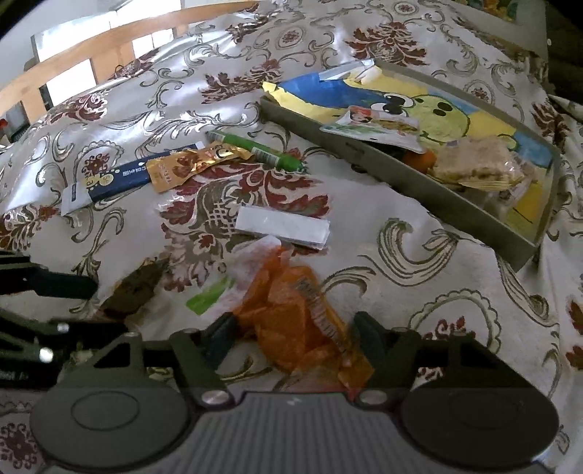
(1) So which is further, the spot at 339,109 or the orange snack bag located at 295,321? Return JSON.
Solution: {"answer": "spot at 339,109"}
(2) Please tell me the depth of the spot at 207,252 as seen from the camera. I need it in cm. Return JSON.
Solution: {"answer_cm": 19.9}
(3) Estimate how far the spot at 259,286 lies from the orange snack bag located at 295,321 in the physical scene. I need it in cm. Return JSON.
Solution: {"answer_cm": 3.1}
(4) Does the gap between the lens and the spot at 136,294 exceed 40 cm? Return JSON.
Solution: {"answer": false}
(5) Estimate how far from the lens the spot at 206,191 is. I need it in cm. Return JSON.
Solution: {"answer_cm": 23.0}
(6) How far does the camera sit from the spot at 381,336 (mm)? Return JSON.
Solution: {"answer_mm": 100}
